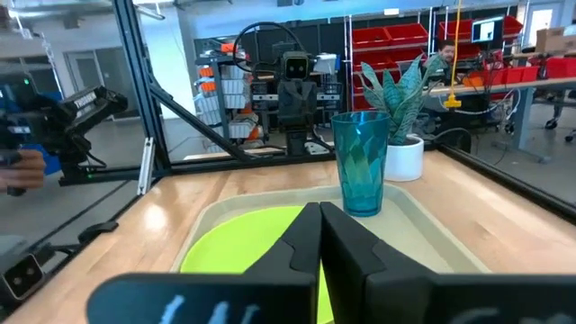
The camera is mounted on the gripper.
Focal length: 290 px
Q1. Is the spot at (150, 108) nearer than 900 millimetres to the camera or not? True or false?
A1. True

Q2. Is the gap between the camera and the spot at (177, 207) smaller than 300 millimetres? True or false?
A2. False

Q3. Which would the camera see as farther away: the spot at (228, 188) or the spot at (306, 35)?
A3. The spot at (306, 35)

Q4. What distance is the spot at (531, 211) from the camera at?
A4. 417 millimetres

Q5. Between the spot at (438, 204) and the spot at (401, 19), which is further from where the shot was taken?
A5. The spot at (401, 19)

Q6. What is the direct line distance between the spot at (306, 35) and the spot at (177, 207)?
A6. 3892 millimetres

